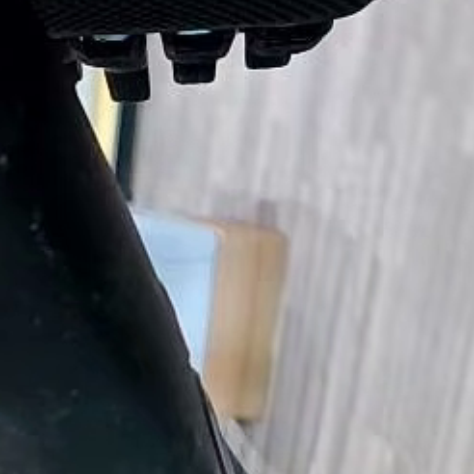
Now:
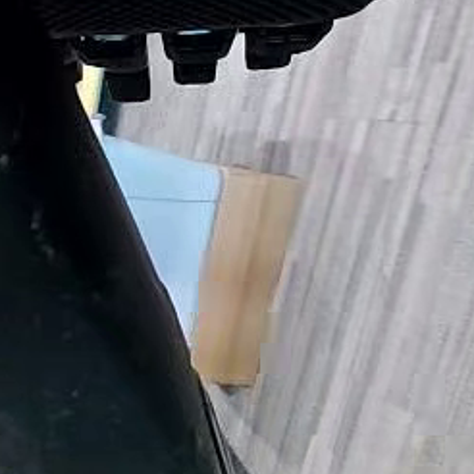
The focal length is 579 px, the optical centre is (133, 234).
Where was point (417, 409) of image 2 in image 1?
[387, 434]
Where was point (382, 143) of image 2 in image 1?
[348, 208]
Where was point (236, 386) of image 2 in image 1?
[248, 419]
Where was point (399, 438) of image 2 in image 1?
[375, 459]
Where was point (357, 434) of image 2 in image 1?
[344, 457]
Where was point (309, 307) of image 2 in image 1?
[302, 346]
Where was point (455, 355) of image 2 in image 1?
[410, 387]
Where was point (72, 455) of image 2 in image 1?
on the gripper
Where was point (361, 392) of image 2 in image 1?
[345, 420]
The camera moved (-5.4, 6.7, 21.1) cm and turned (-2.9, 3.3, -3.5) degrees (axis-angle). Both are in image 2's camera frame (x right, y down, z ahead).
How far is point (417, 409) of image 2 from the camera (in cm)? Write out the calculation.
Match in image 1: (387, 434)
Lens distortion: small
With the camera's turn undone = (387, 434) rotated by (2.9, -3.3, 3.5) degrees = (333, 411)
Shift in x = 333 - 417 = -84 px
Pixels from centre = 333 - 133 = 200 px
Depth = (focal length * move right - pixels from centre * move ahead) / shift = (579 * (-5.4) - 200 * 21.1) / (-84) = (-3126.6 - 4220) / (-84) = -7346.6 / (-84) = 87.5 cm
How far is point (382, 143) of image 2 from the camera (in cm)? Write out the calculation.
Match in image 1: (348, 208)
Lens distortion: small
With the camera's turn undone = (348, 208) rotated by (2.9, -3.3, 3.5) degrees = (313, 191)
Shift in x = 313 - 382 = -69 px
Pixels from centre = 313 - 133 = 180 px
Depth = (focal length * move right - pixels from centre * move ahead) / shift = (579 * (-5.4) - 180 * 21.1) / (-69) = (-3126.6 - 3798) / (-69) = -6924.6 / (-69) = 100.4 cm
